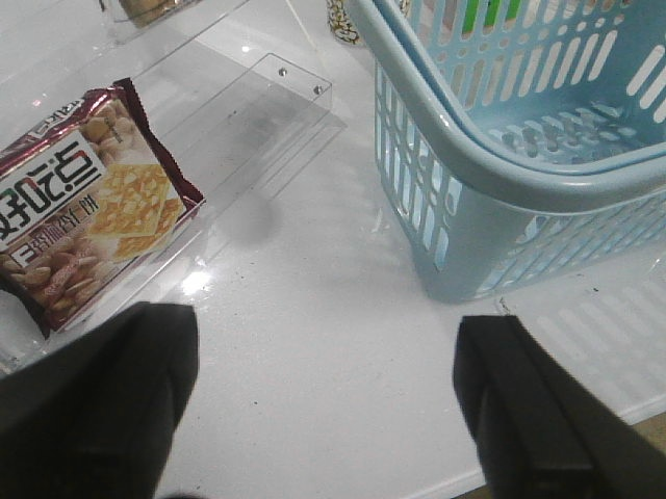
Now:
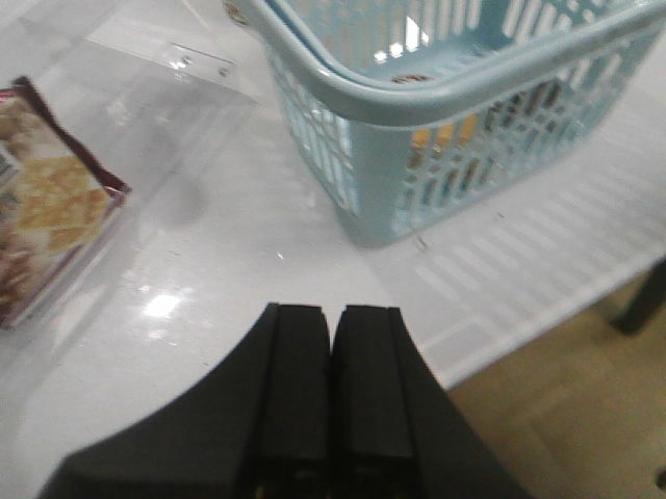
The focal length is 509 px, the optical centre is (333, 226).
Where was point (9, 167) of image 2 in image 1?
[93, 171]
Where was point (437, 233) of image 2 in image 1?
[524, 302]
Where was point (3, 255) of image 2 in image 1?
[71, 259]
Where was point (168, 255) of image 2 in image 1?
[232, 276]
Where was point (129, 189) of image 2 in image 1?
[203, 200]
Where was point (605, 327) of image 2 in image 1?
hidden
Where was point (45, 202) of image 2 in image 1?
[121, 208]
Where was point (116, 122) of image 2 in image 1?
[201, 126]
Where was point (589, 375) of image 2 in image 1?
hidden
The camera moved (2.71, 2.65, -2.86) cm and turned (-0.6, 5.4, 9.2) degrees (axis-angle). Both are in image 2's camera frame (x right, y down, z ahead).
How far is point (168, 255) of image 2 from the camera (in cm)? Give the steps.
Match in image 1: (232, 276)
Lens distortion: small
Without the rotation = (232, 276) rotated by (0.6, -5.4, -9.2) degrees = (191, 291)
Parallax in y = 291 − 255 = 36 px
Pixels from centre = 291 − 226 = 65 px
Depth = (focal length × move down − pixels from centre × move ahead) / parallax = (509 × 2.65 − 65 × (-2.86)) / 36 = (1348.85 − (-185.9)) / 36 = 1534.75 / 36 = 42.6 cm
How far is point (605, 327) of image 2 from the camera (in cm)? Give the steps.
Match in image 1: hidden, so can't triangulate
Estimated depth ≈ 123.7 cm
